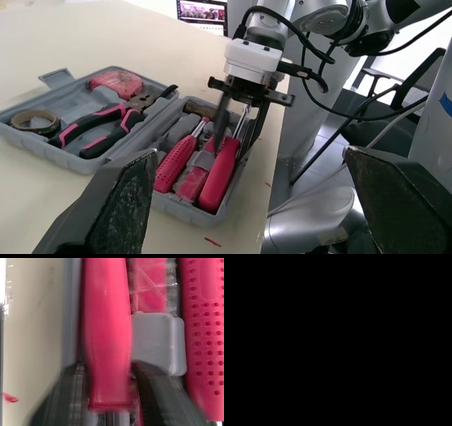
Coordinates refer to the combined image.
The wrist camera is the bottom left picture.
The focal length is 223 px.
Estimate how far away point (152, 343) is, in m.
0.10
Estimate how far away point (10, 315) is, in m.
0.12
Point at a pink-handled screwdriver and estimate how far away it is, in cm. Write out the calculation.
Location: (105, 315)
Edges: (87, 365), (129, 365)
Size in the image = 129 - 87 = 42 px
Physical size ~ 1.8 cm
Depth = focal length * physical size / size in the image = 223 * 1.8 / 42 = 9.6 cm
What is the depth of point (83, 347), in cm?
9.8
